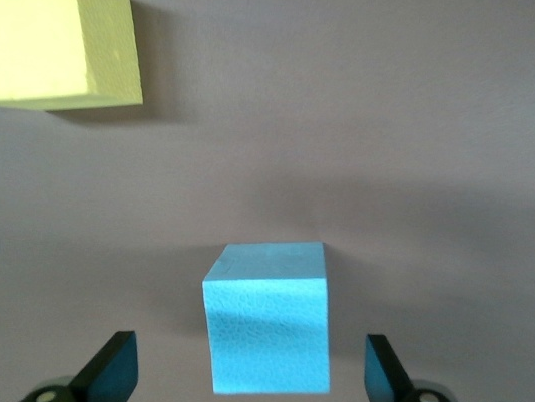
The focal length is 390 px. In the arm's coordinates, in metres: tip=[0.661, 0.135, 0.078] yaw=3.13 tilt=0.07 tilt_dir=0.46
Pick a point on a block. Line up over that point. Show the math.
Block: pixel (264, 289)
Spot straight below the gripper: (259, 321)
Error right in the image ≈ 0.004 m
Error up in the image ≈ 0.015 m
Image right, in the arm's axes = (cos(yaw), sin(yaw)) = (cos(3.13), sin(3.13)) = (-1.000, 0.012)
Image up, in the arm's axes = (-sin(yaw), cos(yaw)) = (-0.012, -1.000)
Move = error right × image right + error up × image up = 0.004 × (-1.000, 0.012) + 0.015 × (-0.012, -1.000) = (-0.004, -0.015) m
Target = tip + move = (0.661, 0.135) + (-0.004, -0.015) = (0.657, 0.120) m
Length of the move = √((-0.004)² + (-0.015)²) = 0.016 m
Already lined up (within 0.02 m)? 0.016 < 0.02, so yes
